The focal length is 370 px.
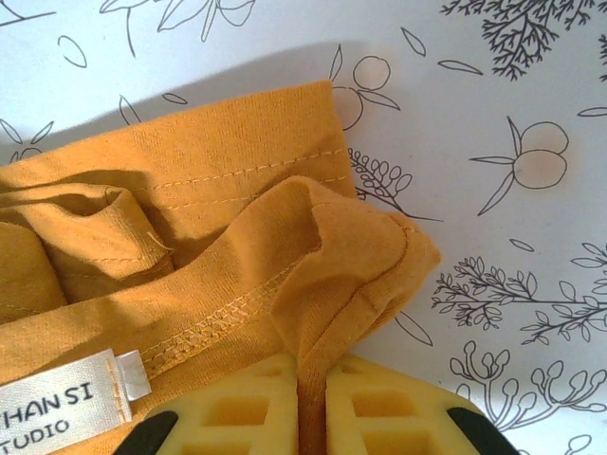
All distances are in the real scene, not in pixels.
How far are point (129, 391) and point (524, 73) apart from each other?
11.2 cm

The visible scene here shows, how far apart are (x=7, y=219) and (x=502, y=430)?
5.45 inches

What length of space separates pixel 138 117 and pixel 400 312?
0.281 feet

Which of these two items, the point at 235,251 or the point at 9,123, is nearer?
the point at 235,251

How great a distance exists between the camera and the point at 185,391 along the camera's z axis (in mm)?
85

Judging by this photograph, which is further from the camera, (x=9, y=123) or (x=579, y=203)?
(x=9, y=123)

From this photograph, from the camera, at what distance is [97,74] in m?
0.099

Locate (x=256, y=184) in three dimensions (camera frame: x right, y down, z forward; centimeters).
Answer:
(-1.1, -1.0, 8.6)

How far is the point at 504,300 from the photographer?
0.088m

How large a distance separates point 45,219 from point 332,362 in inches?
3.10

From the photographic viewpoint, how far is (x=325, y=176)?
0.277 ft

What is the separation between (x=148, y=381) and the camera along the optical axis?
84 mm

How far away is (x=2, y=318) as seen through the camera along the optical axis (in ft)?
0.283

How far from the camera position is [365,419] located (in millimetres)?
60

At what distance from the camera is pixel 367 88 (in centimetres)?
8.7

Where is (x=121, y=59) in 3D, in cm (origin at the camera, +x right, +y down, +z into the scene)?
(-4.9, -4.5, 9.7)

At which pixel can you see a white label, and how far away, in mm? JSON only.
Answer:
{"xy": [59, 406], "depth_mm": 78}
